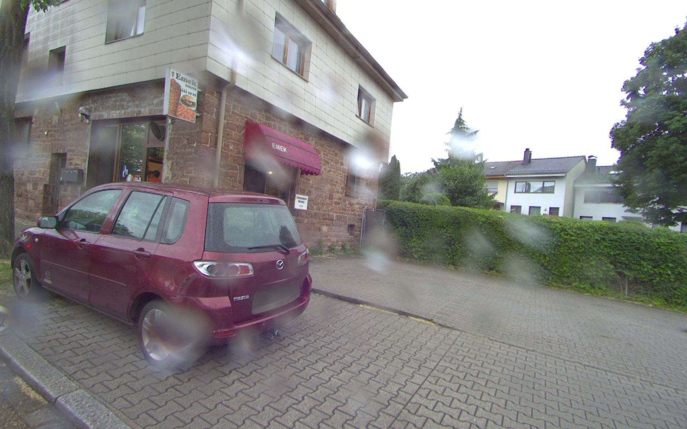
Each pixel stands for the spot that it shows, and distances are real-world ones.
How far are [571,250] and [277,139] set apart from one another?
9186mm

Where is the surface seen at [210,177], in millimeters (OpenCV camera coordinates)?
(-2925, -966, 7684)

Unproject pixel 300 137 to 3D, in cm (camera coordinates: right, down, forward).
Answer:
(-131, -246, 1042)

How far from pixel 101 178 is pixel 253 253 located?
29.7 feet

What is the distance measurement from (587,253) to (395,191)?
29.4m

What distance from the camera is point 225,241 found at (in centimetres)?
298

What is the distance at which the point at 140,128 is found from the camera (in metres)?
8.99

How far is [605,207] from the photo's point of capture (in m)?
36.7

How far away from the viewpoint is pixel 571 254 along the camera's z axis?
10.7m

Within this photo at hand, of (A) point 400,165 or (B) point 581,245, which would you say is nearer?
(B) point 581,245

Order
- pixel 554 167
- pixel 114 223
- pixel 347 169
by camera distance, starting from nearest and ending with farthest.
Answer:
pixel 114 223 < pixel 347 169 < pixel 554 167

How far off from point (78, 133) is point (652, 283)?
16510 mm

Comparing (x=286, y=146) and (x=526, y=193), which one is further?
(x=526, y=193)

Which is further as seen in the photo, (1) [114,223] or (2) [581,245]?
(2) [581,245]

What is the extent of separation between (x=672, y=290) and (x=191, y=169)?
41.2ft

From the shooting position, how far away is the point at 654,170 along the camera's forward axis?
2140 cm

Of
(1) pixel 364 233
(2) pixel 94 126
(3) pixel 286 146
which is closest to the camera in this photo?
(3) pixel 286 146

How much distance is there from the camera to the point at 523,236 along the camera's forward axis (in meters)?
11.3

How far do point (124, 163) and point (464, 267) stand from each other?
424 inches

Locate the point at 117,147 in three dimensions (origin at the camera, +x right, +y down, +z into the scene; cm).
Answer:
(-599, -195, 928)

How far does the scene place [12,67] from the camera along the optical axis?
5.32m

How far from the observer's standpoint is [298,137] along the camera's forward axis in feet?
33.8

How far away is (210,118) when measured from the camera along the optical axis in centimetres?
756
